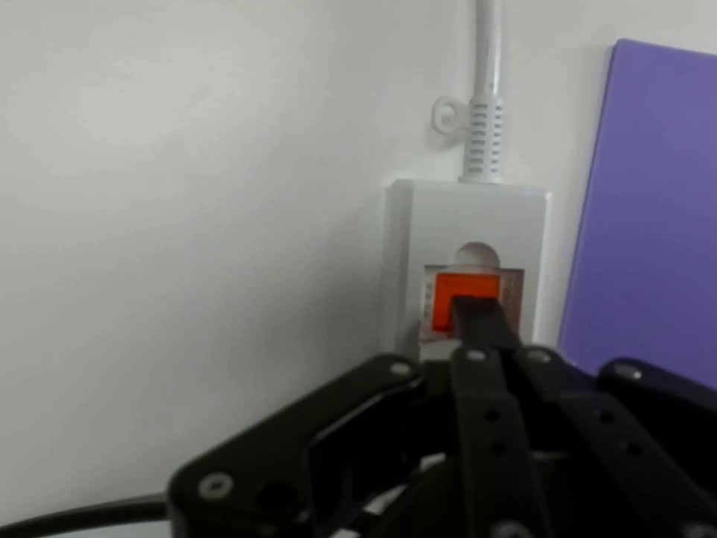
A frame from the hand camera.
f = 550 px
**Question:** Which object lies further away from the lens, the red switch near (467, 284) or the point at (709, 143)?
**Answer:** The point at (709, 143).

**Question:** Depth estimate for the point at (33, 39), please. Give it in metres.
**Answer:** 0.19 metres.

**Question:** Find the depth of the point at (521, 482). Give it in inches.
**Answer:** 3 inches.

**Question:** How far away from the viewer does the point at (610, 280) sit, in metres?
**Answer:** 0.22 metres.

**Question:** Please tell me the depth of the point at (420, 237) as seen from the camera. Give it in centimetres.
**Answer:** 18 centimetres.

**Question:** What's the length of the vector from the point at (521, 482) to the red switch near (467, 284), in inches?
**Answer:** 4 inches.

